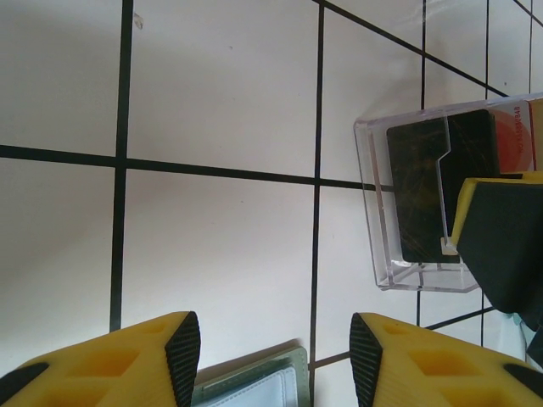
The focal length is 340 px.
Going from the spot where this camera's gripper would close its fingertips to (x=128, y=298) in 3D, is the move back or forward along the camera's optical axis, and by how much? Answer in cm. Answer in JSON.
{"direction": "forward", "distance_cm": 3.5}

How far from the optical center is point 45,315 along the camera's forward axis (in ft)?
0.37

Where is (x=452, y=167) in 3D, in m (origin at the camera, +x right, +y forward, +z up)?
(0.101, 0.185, 0.021)

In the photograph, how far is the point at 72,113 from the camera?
118 millimetres

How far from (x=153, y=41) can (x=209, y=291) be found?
106 mm

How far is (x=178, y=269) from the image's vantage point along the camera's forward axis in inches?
5.50

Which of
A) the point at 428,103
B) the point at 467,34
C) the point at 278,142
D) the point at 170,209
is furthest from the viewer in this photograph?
the point at 467,34

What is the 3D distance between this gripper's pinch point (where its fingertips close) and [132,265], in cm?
6.6

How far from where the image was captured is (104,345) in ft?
0.23

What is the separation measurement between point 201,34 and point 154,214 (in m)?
0.08

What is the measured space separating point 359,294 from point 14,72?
0.19 meters

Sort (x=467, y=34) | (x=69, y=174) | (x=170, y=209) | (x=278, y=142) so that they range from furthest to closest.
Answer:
(x=467, y=34) > (x=278, y=142) > (x=170, y=209) > (x=69, y=174)

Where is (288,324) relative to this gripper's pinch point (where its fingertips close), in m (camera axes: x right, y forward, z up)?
(0.008, 0.078, -0.027)

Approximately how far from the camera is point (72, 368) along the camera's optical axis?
0.204 feet

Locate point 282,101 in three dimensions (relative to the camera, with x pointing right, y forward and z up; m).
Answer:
(0.006, 0.169, 0.053)

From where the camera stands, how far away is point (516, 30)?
33.3 cm

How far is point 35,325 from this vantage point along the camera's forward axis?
0.11 meters

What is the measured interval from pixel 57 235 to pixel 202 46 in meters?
0.10

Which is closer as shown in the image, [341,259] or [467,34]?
[341,259]

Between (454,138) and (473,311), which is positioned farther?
(473,311)

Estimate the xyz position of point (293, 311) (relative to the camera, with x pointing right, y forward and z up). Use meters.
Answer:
(0.012, 0.174, -0.055)

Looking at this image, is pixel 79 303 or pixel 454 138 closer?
pixel 79 303

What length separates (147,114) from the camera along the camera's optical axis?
0.433ft

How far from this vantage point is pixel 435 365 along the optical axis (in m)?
0.07

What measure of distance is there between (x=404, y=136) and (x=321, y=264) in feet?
0.30

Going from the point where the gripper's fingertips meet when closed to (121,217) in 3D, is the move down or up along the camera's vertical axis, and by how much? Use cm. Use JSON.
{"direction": "up", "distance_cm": 3.0}

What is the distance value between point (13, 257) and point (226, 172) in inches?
3.29
